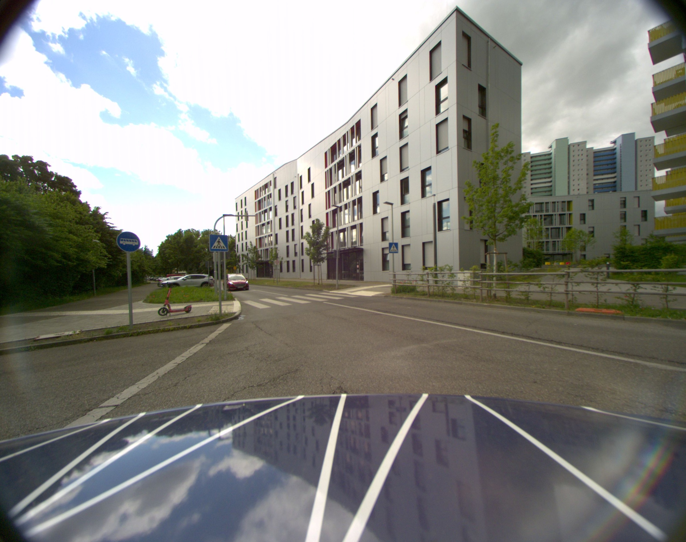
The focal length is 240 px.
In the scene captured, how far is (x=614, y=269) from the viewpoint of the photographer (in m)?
15.4

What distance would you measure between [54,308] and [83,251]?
13.4 feet

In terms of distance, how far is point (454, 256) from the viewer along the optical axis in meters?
16.5

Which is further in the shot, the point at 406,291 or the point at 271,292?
the point at 271,292

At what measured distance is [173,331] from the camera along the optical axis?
24.0 feet

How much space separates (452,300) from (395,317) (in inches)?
147

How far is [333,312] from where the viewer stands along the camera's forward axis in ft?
31.2

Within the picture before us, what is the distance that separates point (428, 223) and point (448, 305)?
10.3 m

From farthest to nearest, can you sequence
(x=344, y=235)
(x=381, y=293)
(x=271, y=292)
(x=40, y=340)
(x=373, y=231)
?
(x=344, y=235)
(x=373, y=231)
(x=271, y=292)
(x=381, y=293)
(x=40, y=340)

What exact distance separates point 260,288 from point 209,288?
4.96 metres

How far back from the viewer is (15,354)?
552 cm

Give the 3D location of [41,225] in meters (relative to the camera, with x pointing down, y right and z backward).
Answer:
(-2.26, -14.06, -11.20)

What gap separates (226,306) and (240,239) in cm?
5795

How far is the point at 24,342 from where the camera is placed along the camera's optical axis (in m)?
6.49

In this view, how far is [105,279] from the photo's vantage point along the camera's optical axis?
24991mm

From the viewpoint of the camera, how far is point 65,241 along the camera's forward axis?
12.2 meters

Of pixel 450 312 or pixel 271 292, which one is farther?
pixel 271 292

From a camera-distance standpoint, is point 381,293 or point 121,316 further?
point 381,293

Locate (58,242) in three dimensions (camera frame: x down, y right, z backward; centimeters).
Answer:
(-173, -1590, -1340)

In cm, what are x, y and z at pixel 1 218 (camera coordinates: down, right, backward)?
(-217, -1365, -961)

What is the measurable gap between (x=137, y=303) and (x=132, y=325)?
720 centimetres

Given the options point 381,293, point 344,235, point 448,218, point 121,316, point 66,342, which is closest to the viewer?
point 66,342

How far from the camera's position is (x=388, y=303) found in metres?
11.1
